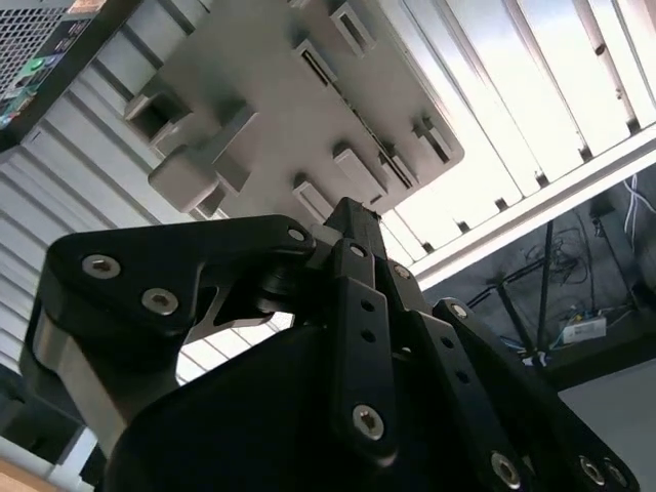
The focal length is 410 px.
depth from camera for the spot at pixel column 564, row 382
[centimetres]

169.6 cm.

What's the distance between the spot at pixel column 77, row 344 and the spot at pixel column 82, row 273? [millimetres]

Estimated: 13 mm.

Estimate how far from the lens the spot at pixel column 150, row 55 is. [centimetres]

32.4 cm, roughly.

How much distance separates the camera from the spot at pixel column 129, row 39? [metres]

Looks like 0.318 m.

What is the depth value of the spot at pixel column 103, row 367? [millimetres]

It's roughly 72 mm from the lens.

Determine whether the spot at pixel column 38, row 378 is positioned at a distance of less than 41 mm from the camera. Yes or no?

No.

